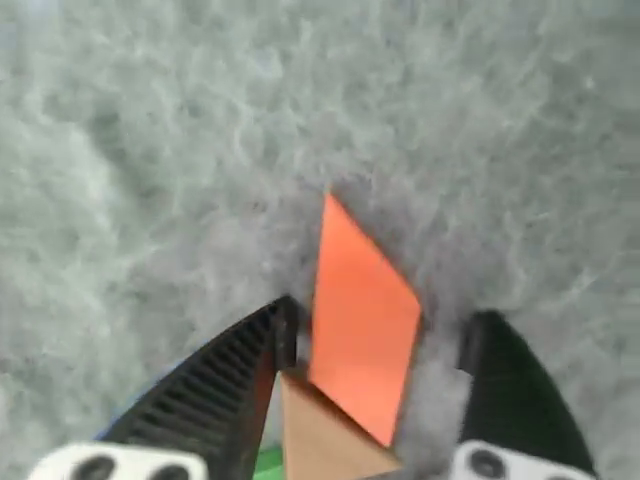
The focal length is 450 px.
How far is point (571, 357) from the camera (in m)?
0.118
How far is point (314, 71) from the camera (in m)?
0.092
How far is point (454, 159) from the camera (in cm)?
9.8
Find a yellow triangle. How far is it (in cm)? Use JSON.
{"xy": [327, 445], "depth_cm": 12.6}
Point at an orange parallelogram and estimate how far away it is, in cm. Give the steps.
Pixel: (365, 307)
Edge pixels: (313, 315), (417, 326)
Span in the image = √((417 − 313)² + (326 − 315)²) = 105 px
Physical span ≈ 2.6 cm
Depth = focal length × physical span ÷ span in the image = 450 × 2.6 ÷ 105 = 11.1 cm
